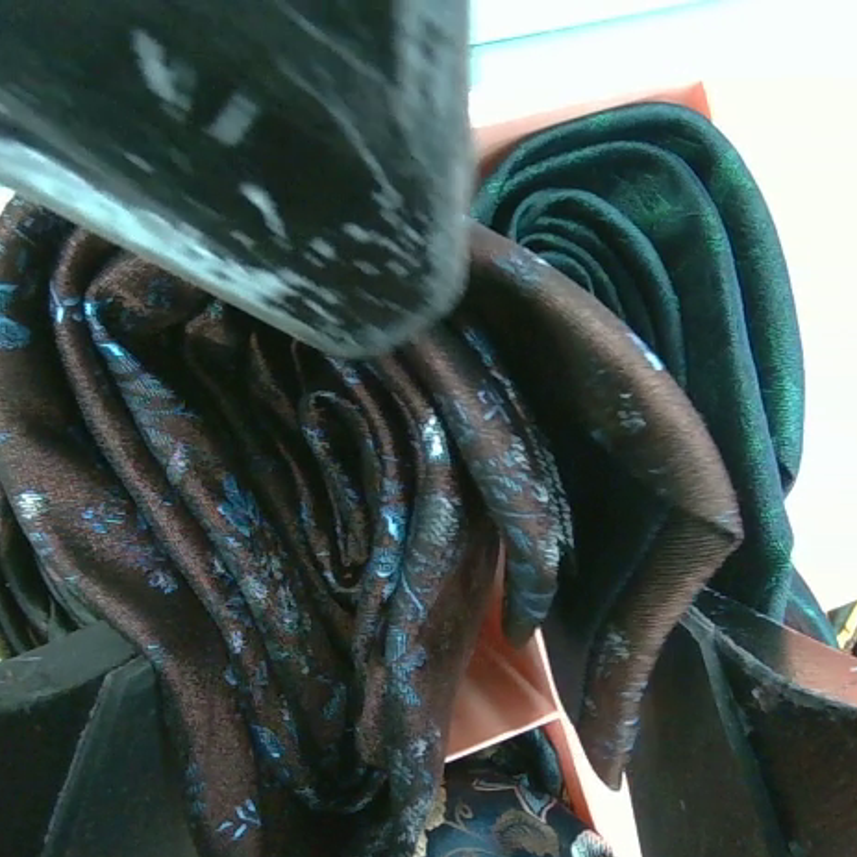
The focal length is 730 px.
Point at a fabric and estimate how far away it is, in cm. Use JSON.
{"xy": [280, 513], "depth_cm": 9.4}
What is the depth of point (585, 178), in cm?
14.4
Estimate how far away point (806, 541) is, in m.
0.158
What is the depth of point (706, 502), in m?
0.080
